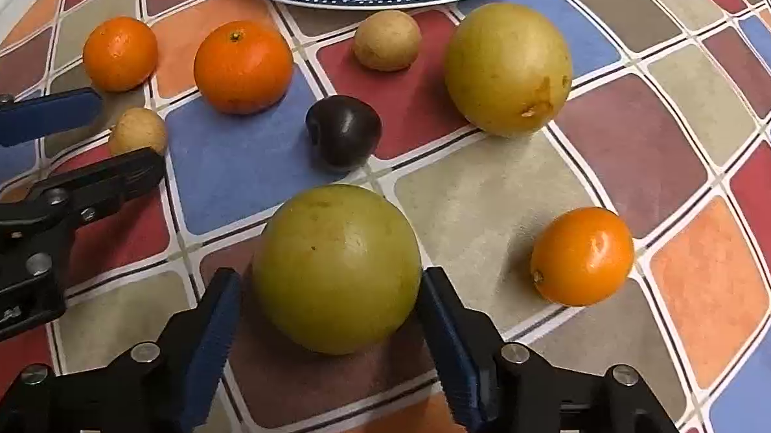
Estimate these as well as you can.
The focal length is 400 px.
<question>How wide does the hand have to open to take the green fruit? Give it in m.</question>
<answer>About 0.04m</answer>
